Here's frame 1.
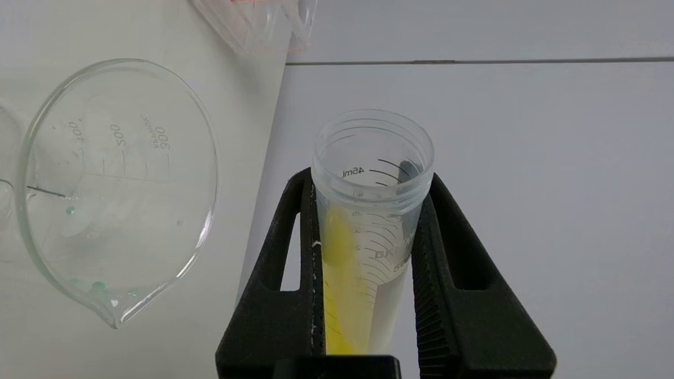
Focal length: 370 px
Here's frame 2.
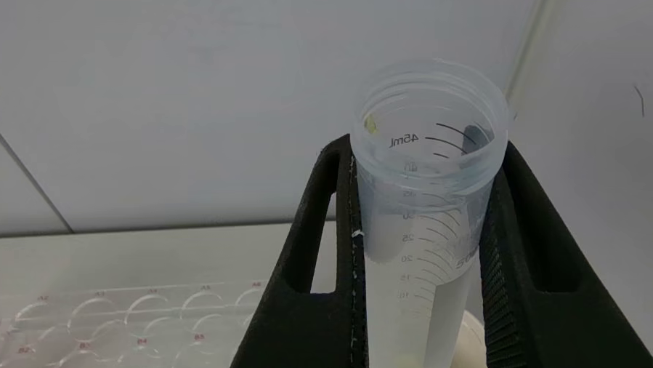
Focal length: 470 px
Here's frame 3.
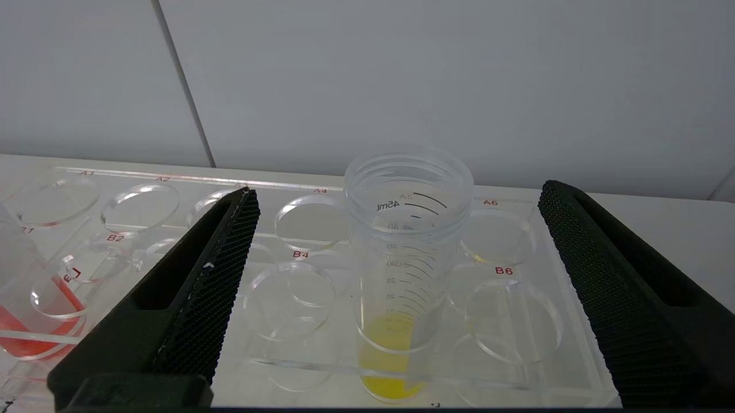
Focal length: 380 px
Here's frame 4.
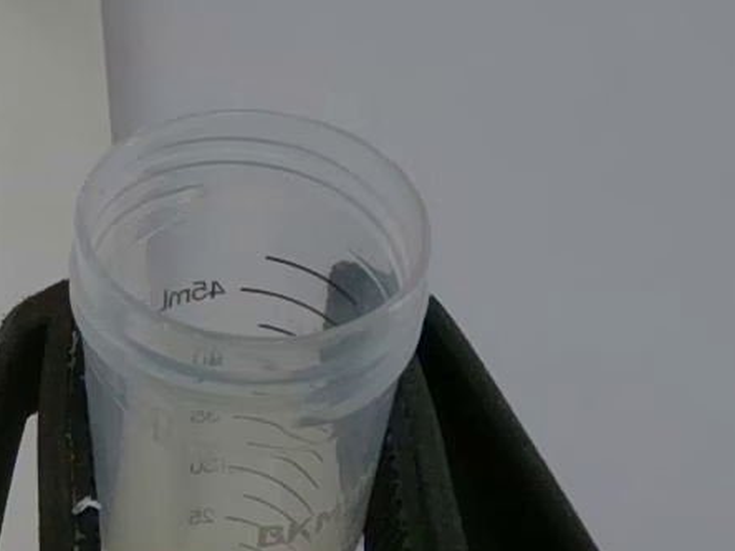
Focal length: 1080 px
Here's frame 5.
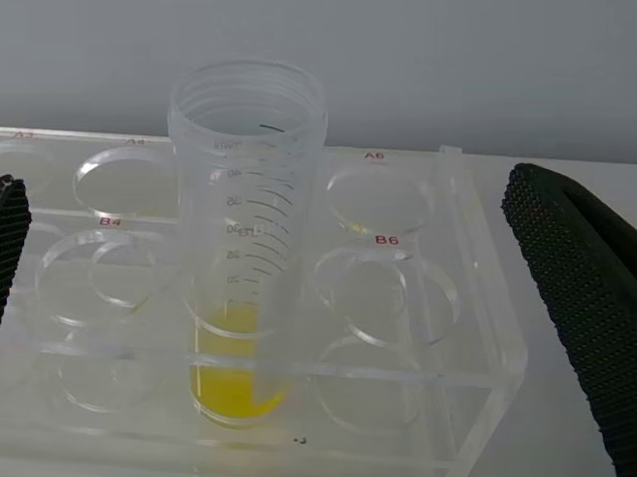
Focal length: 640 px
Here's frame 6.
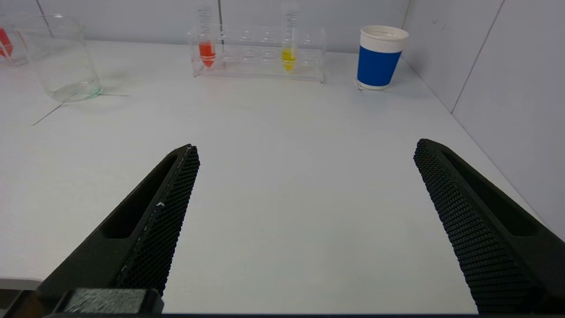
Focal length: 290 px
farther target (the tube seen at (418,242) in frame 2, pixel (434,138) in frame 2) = pixel (434,138) in frame 2
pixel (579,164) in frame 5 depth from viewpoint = 0.335 metres
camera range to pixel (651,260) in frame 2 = 0.238 metres
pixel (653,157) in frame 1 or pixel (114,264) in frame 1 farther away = pixel (653,157) in frame 1
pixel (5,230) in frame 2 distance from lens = 0.483 metres
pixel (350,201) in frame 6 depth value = 0.295 metres
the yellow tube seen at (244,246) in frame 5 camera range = 0.143 metres
